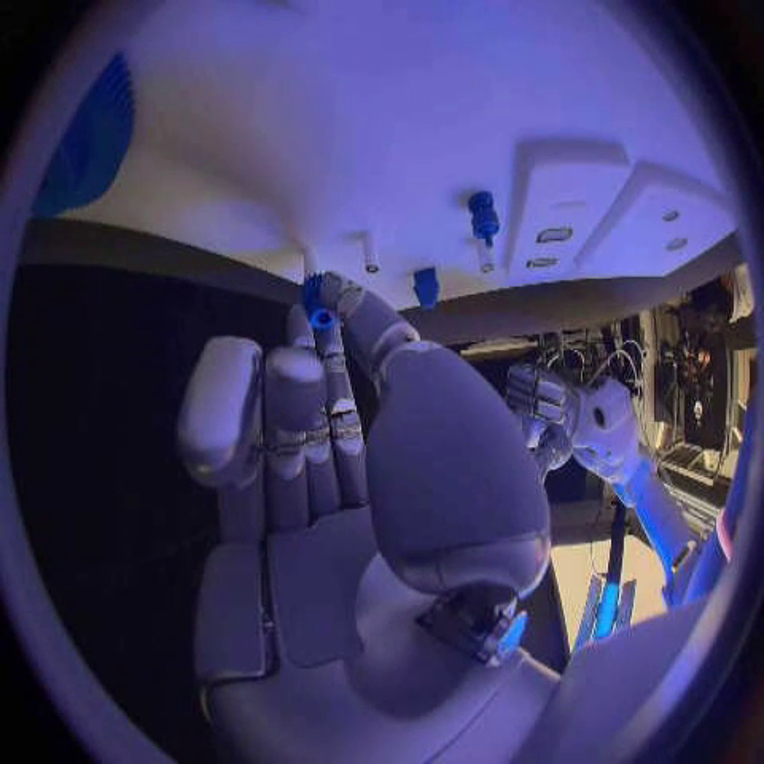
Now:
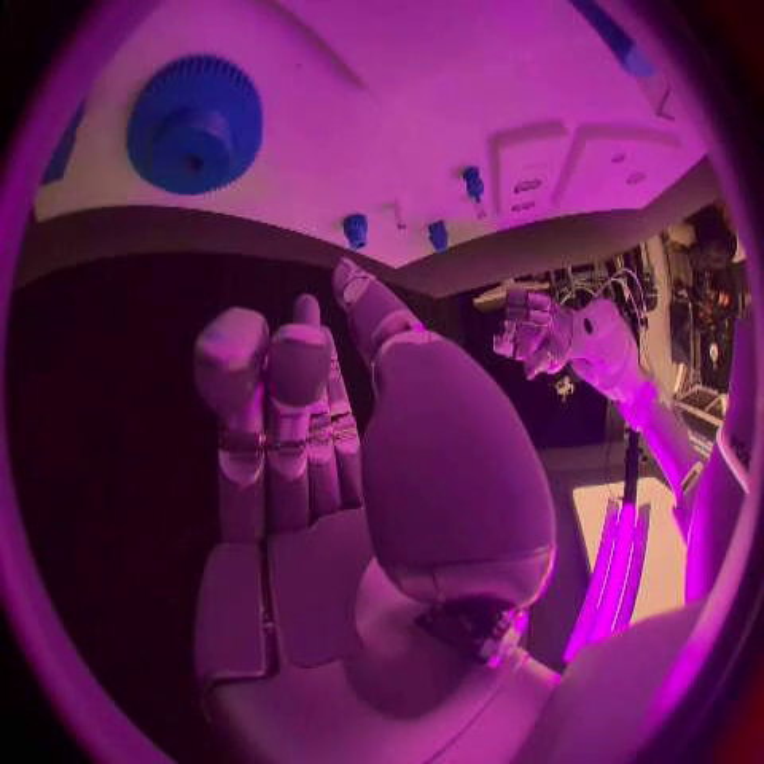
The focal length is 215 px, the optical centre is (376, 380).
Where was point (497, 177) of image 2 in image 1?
[518, 213]
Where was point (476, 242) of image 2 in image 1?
[473, 298]
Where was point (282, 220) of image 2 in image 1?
[212, 242]
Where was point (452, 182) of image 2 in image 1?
[455, 213]
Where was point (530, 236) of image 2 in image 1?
[536, 298]
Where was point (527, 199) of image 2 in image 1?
[548, 254]
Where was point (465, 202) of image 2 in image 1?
[468, 246]
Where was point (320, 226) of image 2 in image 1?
[266, 256]
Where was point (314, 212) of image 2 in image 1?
[252, 235]
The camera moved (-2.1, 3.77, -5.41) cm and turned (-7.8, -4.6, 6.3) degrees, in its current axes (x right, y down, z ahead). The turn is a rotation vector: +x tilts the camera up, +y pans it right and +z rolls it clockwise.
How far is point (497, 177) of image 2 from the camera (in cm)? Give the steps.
In image 1: (518, 213)
Lens distortion: too large to triangulate
Depth by eye ≈ 12.3 cm
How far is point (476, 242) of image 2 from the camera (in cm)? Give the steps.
In image 1: (473, 298)
Lens distortion: too large to triangulate
Depth by eye ≈ 27.9 cm
